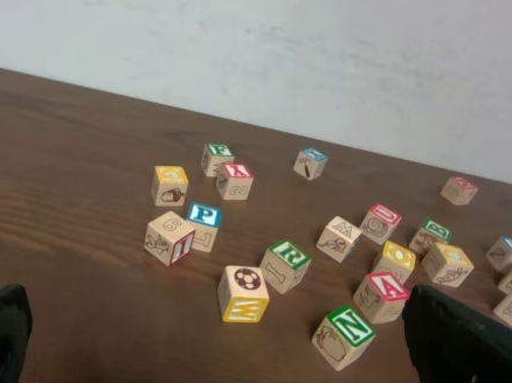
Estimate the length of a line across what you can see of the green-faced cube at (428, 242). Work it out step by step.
Physical size ~ 4.0 cm
Edge pixels: (421, 255), (440, 225)
Size in the image = sqrt((440 - 421)**2 + (255 - 225)**2) = 36 px
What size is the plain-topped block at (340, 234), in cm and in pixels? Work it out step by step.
Physical size ~ 3.8 cm
Edge pixels: (328, 255), (348, 223)
Size in the image = sqrt((348 - 328)**2 + (255 - 223)**2) = 38 px
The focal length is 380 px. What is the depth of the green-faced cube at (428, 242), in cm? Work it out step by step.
Depth = focal length * physical size / size in the image = 380 * 4.0 / 36 = 42.2 cm
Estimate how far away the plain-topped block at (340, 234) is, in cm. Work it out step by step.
Depth = focal length * physical size / size in the image = 380 * 3.8 / 38 = 38.0 cm
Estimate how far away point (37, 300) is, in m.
0.27
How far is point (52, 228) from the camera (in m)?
0.33
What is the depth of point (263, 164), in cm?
51.7
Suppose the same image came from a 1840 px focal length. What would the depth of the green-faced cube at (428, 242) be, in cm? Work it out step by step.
Depth = focal length * physical size / size in the image = 1840 * 4.0 / 36 = 204.4 cm
